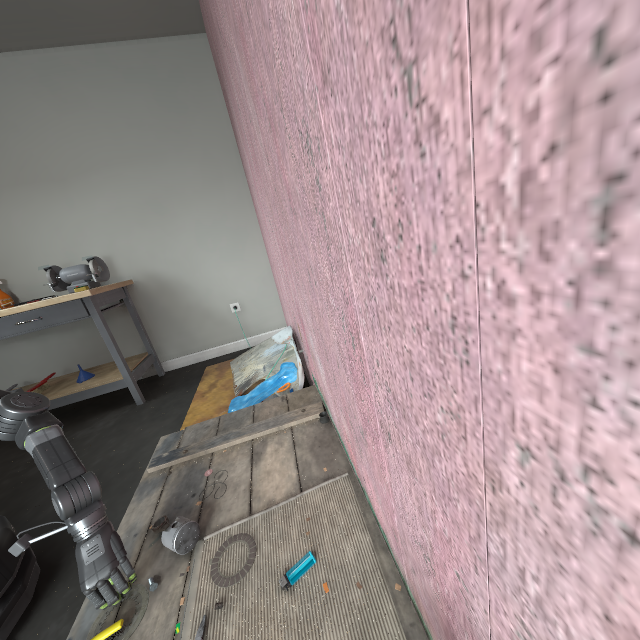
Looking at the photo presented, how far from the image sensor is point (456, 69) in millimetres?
105

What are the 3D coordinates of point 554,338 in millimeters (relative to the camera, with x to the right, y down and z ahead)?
(86, 7, 97)

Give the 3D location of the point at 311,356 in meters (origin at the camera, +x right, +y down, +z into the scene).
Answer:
(-0.033, 0.143, 1.031)

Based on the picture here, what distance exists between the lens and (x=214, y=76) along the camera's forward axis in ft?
6.620

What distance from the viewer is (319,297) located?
524 millimetres

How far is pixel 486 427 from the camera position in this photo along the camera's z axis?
5.78 inches

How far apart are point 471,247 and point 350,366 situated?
32.6 cm

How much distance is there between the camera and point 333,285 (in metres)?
0.388

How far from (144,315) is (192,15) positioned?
2203mm

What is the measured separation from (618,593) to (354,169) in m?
0.270

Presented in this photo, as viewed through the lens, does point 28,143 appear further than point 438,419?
Yes

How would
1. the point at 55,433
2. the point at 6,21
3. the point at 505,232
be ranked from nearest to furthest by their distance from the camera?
the point at 505,232 < the point at 55,433 < the point at 6,21

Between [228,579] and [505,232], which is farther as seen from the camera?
[228,579]

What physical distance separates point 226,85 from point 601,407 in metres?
1.930

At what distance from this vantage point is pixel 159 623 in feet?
1.721

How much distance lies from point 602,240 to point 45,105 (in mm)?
3050

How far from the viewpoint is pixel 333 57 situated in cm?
19.9

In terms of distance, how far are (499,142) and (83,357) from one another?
3.088 metres

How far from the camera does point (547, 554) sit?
0.129 metres

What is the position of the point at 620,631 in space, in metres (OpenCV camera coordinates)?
(0.118, 0.123, 0.104)

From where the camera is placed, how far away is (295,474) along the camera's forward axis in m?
0.787

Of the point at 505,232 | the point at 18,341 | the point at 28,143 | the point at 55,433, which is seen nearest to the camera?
the point at 505,232

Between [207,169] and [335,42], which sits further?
[207,169]
